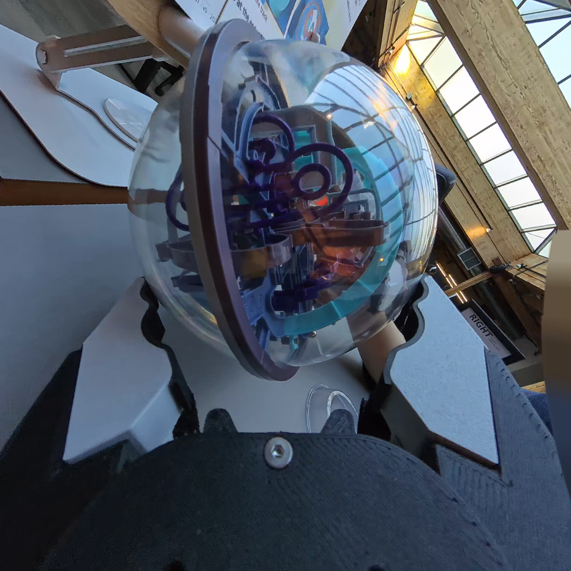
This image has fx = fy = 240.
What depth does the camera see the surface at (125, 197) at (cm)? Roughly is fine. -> About 23 cm.
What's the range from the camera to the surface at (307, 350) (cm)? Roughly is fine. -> About 10 cm.
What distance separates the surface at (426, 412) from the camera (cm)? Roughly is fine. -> About 6 cm.
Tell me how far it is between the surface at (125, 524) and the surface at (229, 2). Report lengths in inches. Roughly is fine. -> About 10 in.
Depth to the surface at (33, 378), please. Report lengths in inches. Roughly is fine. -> About 5 in.
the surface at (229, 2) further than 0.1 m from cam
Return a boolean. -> True
